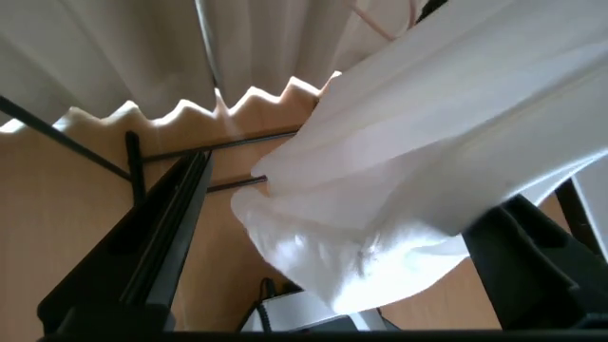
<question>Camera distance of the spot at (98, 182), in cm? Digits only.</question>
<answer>114.3</answer>
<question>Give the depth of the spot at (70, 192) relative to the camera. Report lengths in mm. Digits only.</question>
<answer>1122</answer>
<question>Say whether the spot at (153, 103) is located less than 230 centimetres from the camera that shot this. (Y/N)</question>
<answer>Y</answer>
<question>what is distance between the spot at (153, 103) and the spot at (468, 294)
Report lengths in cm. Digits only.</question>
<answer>142.2</answer>
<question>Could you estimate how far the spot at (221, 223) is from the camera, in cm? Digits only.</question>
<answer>116.4</answer>
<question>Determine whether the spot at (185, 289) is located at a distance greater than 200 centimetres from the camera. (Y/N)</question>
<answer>N</answer>
